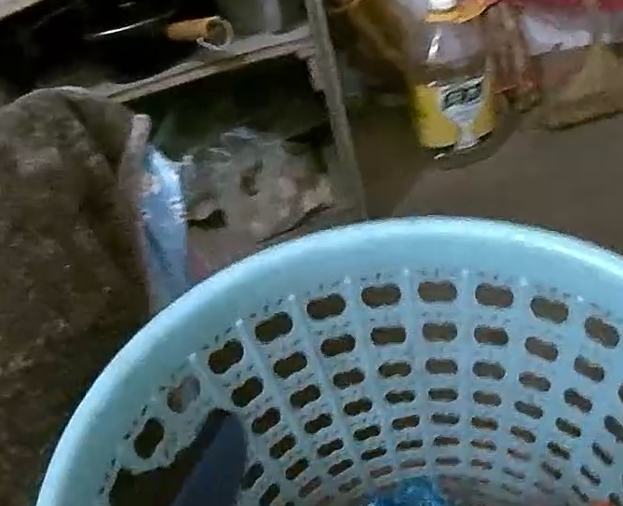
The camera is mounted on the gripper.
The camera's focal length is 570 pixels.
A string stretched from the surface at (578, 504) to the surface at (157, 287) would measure 306 mm.
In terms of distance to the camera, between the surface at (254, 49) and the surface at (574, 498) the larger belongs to the surface at (254, 49).
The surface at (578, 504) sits 266 mm from the camera.
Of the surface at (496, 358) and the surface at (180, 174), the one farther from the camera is the surface at (180, 174).
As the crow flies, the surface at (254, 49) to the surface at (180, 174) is 362 mm.
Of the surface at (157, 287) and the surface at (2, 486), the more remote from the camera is the surface at (157, 287).
